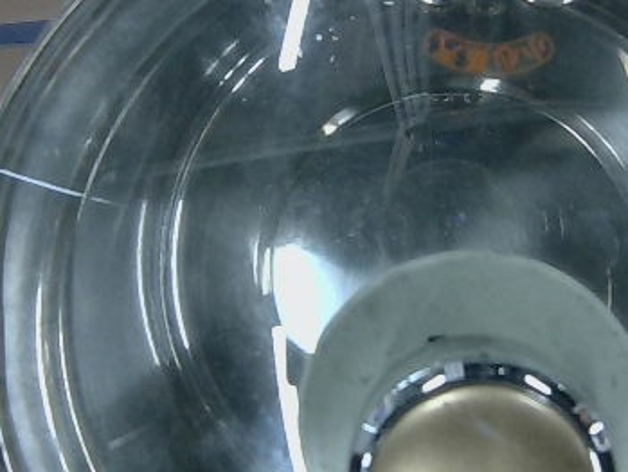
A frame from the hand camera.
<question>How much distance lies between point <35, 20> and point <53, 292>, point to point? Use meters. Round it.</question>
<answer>About 0.16 meters</answer>
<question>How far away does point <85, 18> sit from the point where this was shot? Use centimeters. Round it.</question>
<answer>About 19 centimeters</answer>
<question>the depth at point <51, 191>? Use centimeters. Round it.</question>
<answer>About 20 centimeters</answer>
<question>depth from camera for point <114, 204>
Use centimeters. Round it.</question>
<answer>About 21 centimeters</answer>
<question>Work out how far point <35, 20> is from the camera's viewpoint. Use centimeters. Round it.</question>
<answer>About 33 centimeters</answer>
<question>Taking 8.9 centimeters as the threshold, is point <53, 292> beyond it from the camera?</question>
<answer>Yep</answer>
